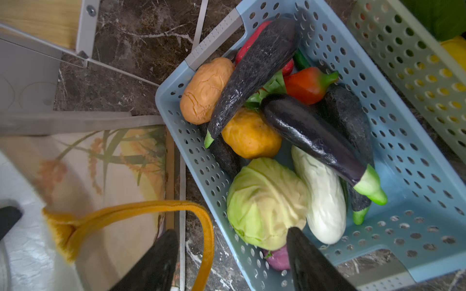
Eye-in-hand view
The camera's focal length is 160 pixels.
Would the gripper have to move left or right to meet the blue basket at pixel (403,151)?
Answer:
Right
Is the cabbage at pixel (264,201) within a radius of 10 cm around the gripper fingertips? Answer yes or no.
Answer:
Yes
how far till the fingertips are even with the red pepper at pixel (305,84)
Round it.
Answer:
14 cm
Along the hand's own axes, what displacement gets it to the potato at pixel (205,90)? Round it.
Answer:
3 cm to the left; 5 cm up; 14 cm forward
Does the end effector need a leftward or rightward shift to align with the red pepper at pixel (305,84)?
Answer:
Right
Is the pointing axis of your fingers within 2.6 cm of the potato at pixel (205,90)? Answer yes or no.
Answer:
No
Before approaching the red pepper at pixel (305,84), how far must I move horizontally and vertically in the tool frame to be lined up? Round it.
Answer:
9 cm to the right; 6 cm up
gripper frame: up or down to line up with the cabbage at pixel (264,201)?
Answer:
Down
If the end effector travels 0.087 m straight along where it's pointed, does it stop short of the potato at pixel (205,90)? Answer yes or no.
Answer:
Yes
